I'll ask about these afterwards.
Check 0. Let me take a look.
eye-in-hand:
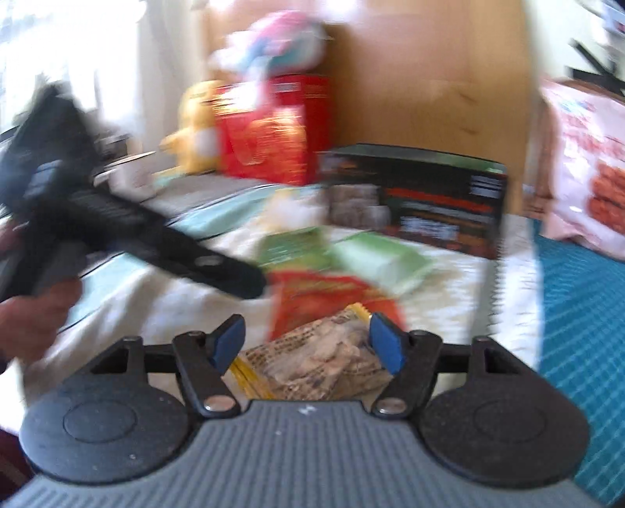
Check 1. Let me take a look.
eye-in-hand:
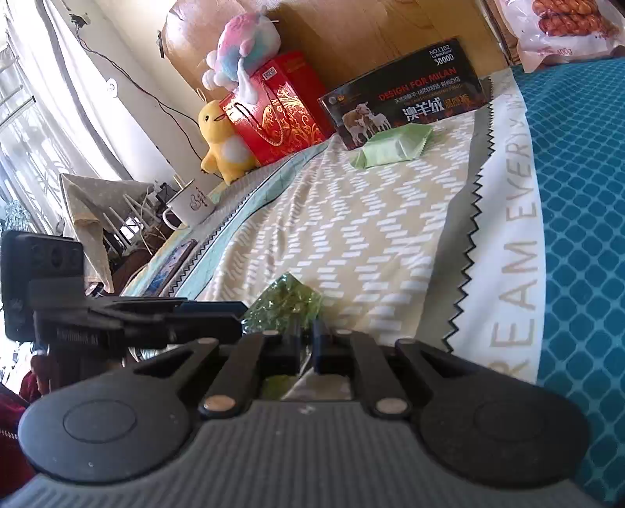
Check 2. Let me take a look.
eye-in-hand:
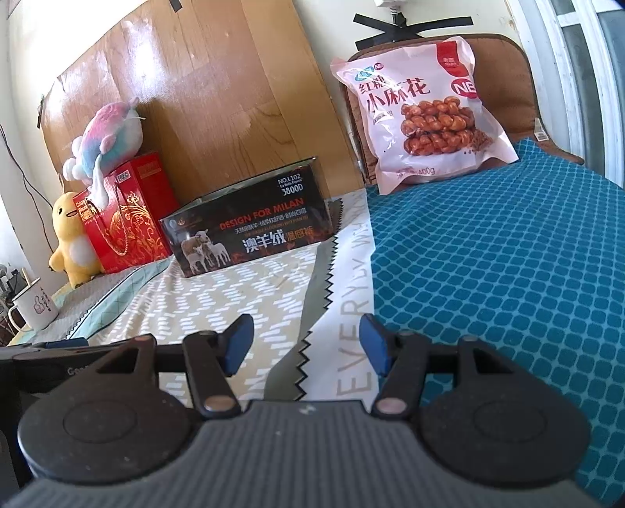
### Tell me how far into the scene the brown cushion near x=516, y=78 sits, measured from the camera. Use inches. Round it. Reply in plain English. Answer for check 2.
The brown cushion near x=516, y=78 is at a depth of 14 inches.

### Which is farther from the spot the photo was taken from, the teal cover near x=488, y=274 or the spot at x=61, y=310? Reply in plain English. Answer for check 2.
Comparing the teal cover near x=488, y=274 with the spot at x=61, y=310, the object at greater depth is the spot at x=61, y=310.

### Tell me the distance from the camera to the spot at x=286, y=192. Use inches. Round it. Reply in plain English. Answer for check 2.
Seen from the camera, the spot at x=286, y=192 lies at a depth of 12 inches.

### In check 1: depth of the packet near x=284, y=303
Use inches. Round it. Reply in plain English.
The estimated depth of the packet near x=284, y=303 from the camera is 7 inches.

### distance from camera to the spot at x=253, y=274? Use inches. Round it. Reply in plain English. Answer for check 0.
The depth of the spot at x=253, y=274 is 6 inches.

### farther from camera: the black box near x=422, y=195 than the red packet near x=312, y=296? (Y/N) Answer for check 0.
Y

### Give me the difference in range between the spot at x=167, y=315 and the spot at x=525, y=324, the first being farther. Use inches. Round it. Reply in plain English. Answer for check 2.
The spot at x=167, y=315 sits deeper in the scene than the spot at x=525, y=324, by 6 inches.

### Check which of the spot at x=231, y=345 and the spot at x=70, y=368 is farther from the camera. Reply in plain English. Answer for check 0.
Of the pair the spot at x=231, y=345 and the spot at x=70, y=368, the one farther out is the spot at x=70, y=368.

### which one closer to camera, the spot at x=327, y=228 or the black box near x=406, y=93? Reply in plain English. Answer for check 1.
Between the spot at x=327, y=228 and the black box near x=406, y=93, the lens is nearest to the spot at x=327, y=228.

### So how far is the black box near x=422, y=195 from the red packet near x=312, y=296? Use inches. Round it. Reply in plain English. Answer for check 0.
A string stretched from the black box near x=422, y=195 to the red packet near x=312, y=296 would measure 6 inches.

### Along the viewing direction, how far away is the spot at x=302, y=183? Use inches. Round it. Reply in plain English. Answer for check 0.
The depth of the spot at x=302, y=183 is 20 inches.

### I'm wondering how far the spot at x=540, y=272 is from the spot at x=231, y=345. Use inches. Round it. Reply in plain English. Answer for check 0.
The distance of the spot at x=231, y=345 from the spot at x=540, y=272 is about 11 inches.

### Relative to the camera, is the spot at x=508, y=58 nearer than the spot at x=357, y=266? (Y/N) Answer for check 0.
N

